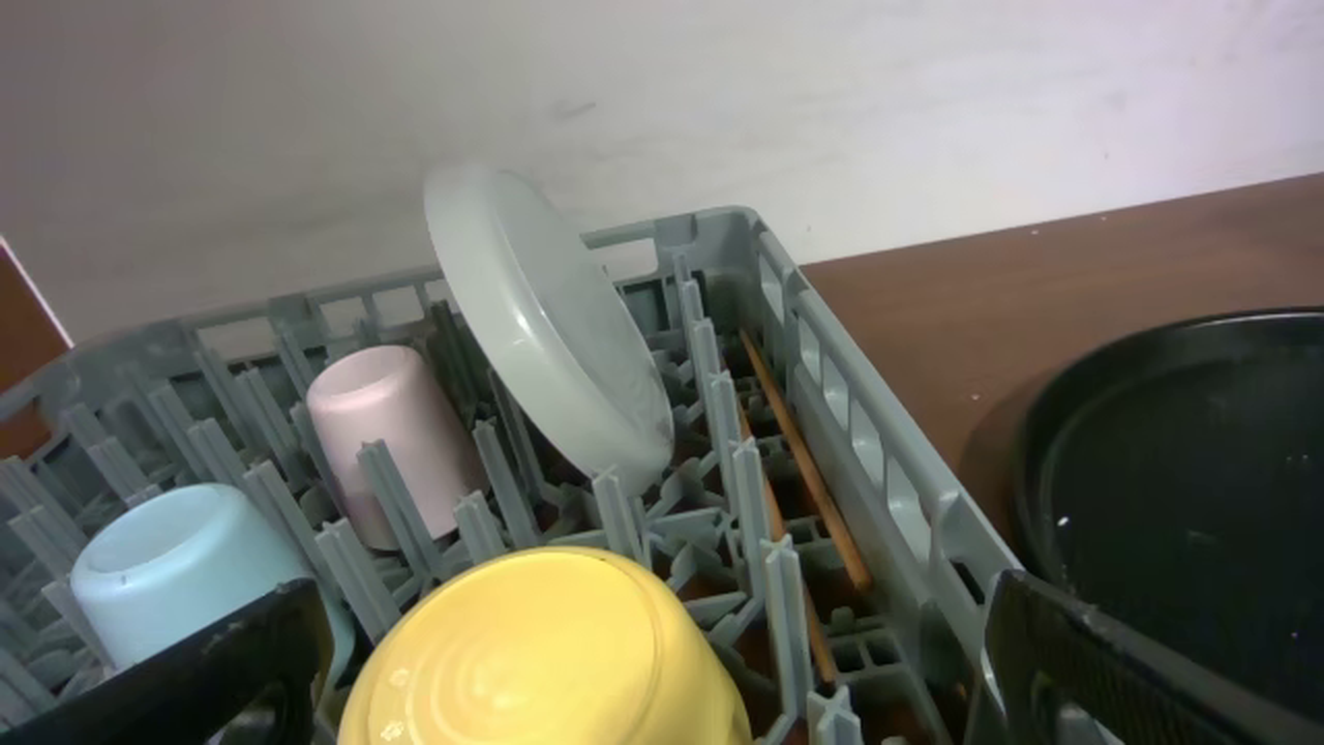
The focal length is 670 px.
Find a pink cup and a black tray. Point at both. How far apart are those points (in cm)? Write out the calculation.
Pink cup: pixel (375, 394), depth: about 30.2 cm
Black tray: pixel (1169, 477), depth: about 31.9 cm
Offset across the image: about 37.5 cm
Depth offset = 31.9 - 30.2 = 1.7 cm
Distance = sqrt(offset across the image^2 + depth offset^2) = sqrt(37.5^2 + 1.7^2) = 37.5 cm
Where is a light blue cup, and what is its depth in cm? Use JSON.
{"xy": [191, 557], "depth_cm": 22.5}
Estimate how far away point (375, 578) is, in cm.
26.9
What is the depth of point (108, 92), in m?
0.527
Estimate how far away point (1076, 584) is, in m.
0.278
